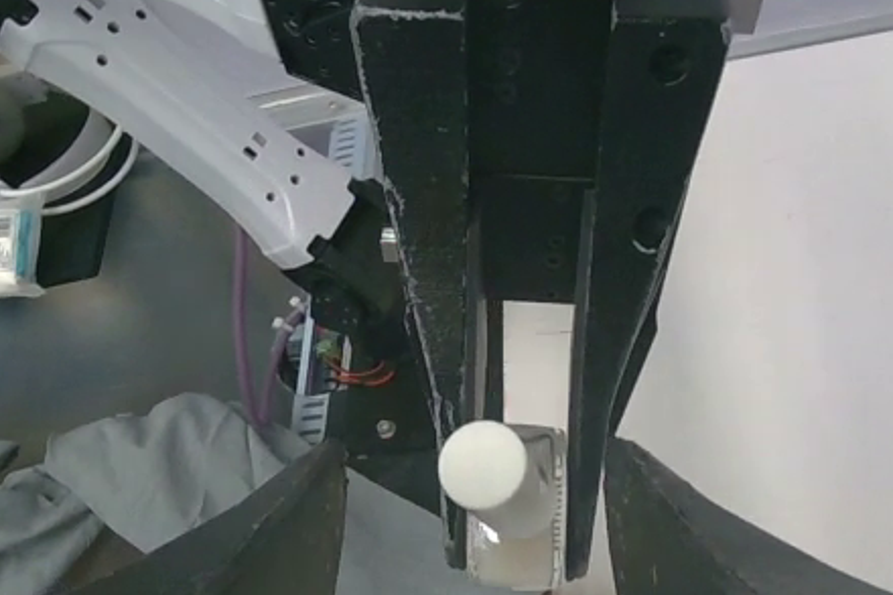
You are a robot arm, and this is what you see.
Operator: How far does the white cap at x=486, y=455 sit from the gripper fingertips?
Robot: 0.005 meters
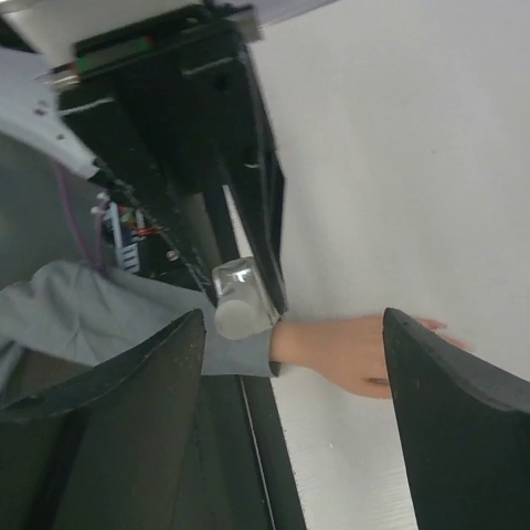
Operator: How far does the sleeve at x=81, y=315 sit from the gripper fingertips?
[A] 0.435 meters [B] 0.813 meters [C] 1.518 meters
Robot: A
